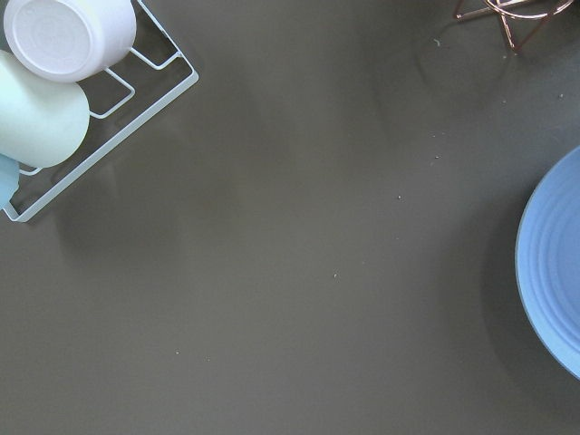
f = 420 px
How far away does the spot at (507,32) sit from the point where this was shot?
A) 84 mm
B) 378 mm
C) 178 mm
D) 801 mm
B) 378 mm
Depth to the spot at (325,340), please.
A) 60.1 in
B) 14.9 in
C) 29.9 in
B) 14.9 in
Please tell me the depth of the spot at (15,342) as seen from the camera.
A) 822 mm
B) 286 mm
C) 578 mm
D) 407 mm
D) 407 mm
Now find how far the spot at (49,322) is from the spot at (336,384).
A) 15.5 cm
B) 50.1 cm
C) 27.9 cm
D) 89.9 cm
C) 27.9 cm
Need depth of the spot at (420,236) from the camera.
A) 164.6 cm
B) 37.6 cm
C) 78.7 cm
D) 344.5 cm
B) 37.6 cm
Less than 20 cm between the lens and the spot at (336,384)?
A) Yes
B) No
B) No
